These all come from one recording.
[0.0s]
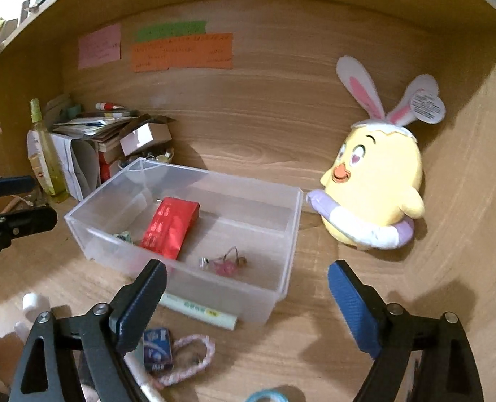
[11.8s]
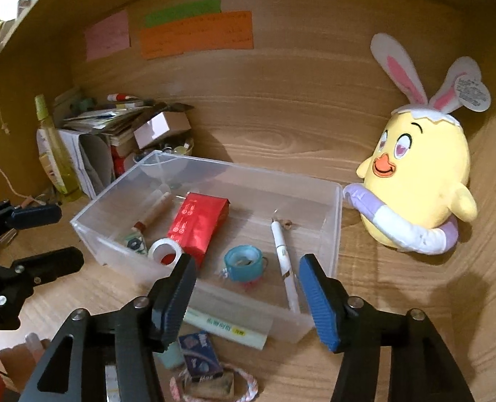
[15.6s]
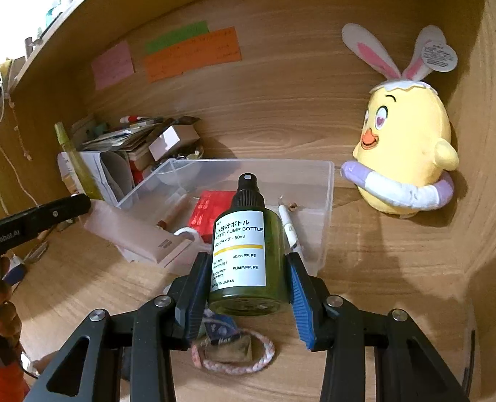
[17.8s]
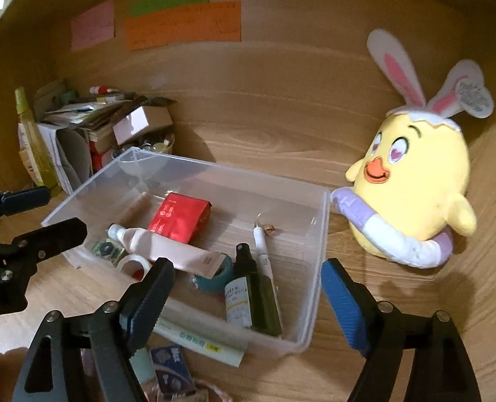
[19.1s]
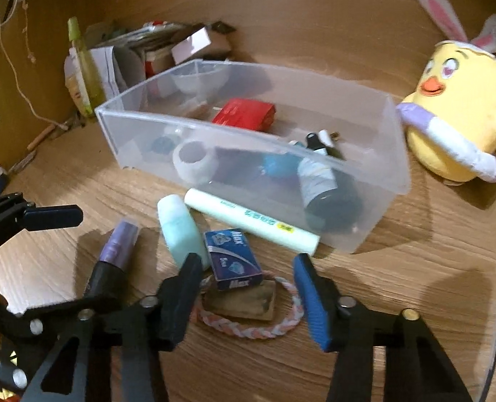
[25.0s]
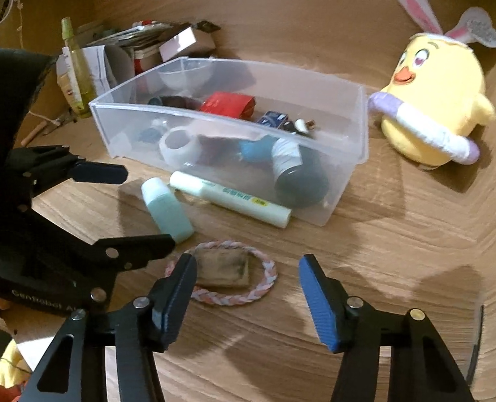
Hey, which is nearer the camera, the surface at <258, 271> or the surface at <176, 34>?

the surface at <258, 271>

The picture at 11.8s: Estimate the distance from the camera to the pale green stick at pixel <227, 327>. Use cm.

about 17.1 cm

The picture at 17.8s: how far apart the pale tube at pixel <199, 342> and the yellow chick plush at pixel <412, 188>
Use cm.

about 22.7 cm

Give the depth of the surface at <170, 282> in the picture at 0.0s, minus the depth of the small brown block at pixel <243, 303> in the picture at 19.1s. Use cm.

8.1 cm

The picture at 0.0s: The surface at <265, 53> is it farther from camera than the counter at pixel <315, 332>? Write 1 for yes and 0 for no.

1

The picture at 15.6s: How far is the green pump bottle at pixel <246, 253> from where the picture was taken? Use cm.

about 9.8 cm

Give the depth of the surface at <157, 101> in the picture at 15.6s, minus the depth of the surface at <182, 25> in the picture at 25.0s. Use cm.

13.3 cm

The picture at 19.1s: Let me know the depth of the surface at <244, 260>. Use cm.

about 12.9 cm

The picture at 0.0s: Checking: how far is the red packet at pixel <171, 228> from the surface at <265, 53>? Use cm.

about 30.0 cm

